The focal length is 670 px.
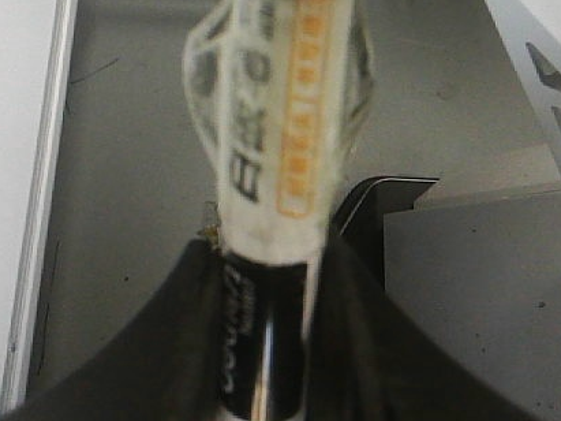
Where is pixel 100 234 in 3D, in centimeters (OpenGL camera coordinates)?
(-29.1, -3.8, -108.9)

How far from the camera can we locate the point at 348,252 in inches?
4.36

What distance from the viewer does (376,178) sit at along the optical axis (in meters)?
1.063

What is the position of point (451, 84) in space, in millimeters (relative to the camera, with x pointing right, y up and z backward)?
(311, 230, -1209)

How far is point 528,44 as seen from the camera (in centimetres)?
46.5

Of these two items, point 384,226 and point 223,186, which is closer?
point 223,186

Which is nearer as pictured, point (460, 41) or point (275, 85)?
point (275, 85)

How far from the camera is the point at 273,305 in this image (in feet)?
0.341

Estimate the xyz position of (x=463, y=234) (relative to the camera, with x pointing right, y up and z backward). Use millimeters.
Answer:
(198, -25, -736)

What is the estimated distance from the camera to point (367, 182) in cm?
105.7

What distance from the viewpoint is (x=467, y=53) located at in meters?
1.225

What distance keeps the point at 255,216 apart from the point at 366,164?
1.068 meters

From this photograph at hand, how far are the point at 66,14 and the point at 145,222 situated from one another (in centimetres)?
66.1

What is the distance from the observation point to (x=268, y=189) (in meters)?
0.094

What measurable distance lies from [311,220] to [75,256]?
3.406 ft

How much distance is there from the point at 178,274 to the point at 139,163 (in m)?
1.035

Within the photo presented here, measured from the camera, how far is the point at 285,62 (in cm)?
8.4

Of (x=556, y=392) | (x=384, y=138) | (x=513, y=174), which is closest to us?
(x=556, y=392)

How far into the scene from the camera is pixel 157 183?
1.113 metres

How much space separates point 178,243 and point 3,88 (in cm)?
69.4

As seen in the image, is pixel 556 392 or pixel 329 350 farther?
pixel 556 392

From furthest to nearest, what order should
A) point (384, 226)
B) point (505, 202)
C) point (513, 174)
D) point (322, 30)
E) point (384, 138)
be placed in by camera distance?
point (384, 138) → point (384, 226) → point (513, 174) → point (505, 202) → point (322, 30)
